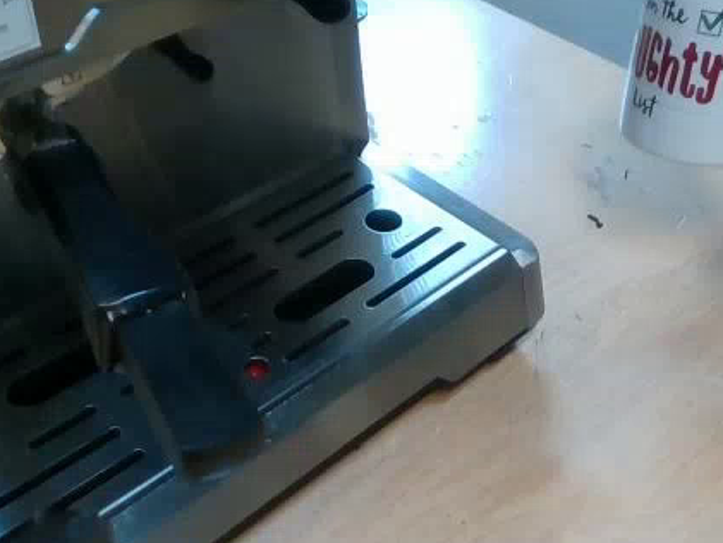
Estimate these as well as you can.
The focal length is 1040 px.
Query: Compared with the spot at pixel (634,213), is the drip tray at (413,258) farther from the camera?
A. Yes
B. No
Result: B
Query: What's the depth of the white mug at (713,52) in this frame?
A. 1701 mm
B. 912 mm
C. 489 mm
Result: C
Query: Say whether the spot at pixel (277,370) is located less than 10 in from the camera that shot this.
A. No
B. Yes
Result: A
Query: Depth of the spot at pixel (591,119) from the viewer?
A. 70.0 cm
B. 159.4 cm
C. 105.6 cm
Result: A
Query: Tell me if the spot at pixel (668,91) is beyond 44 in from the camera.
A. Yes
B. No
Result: B
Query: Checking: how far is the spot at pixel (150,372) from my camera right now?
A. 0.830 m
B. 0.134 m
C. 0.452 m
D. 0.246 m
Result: D
